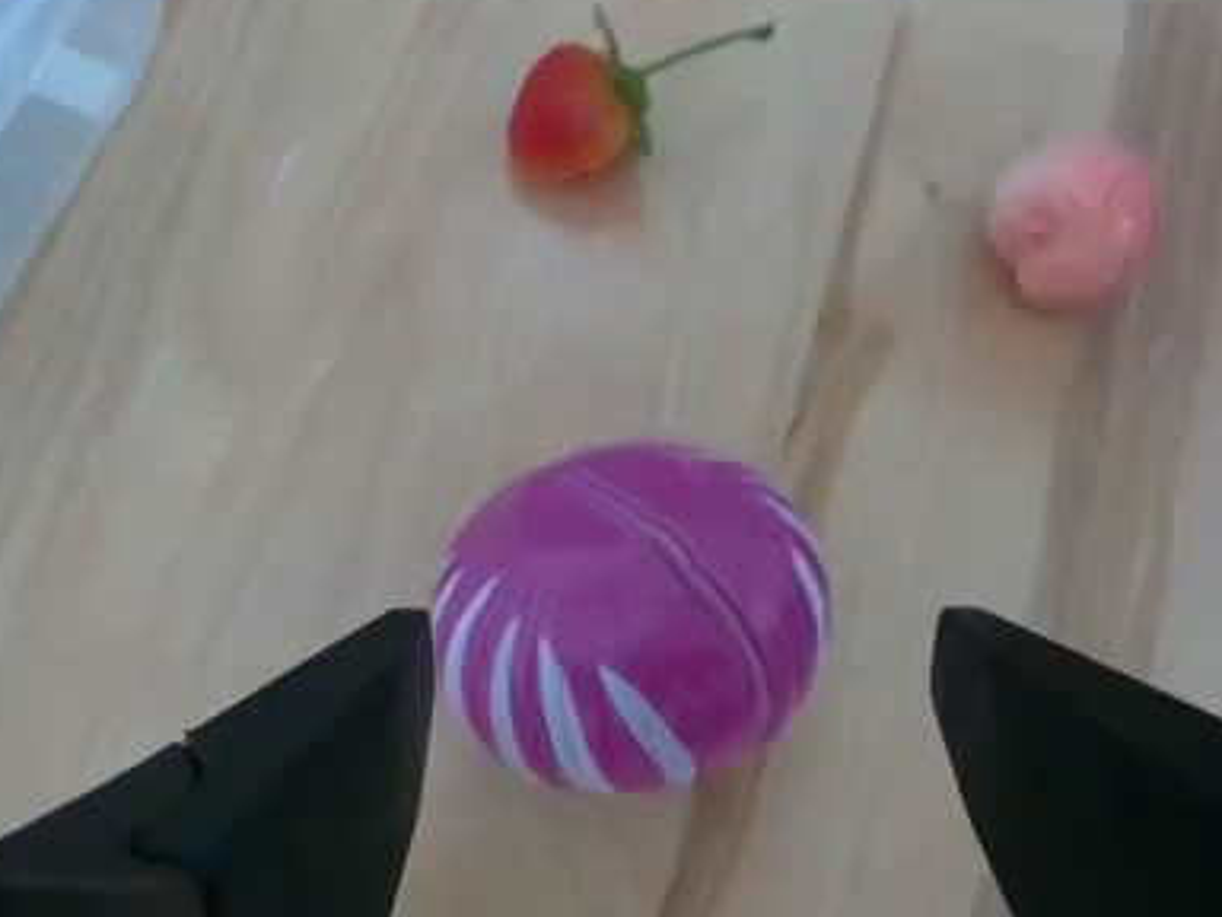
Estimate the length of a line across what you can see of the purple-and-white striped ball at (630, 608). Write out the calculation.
True span ≈ 4.6 cm
Endpoints: (630, 444), (630, 791)
Span in the image = 791 - 444 = 347 px
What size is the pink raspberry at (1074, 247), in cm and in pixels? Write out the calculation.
True span ≈ 3.0 cm
Endpoints: (1059, 140), (1084, 310)
Span in the image = sqrt((1084 - 1059)^2 + (310 - 140)^2) = 172 px
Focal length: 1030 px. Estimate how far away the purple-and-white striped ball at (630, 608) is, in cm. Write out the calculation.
Depth = focal length * true span / span in the image = 1030 * 4.6 / 347 = 13.7 cm
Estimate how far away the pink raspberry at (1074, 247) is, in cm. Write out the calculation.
Depth = focal length * true span / span in the image = 1030 * 3.0 / 172 = 18.0 cm
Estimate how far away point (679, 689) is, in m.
0.125
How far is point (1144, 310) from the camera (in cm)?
19.5
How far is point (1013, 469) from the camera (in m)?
0.184
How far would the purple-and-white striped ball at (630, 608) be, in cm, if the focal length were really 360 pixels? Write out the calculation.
Depth = focal length * true span / span in the image = 360 * 4.6 / 347 = 4.8 cm
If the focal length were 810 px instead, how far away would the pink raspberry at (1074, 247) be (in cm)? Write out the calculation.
Depth = focal length * true span / span in the image = 810 * 3.0 / 172 = 14.1 cm
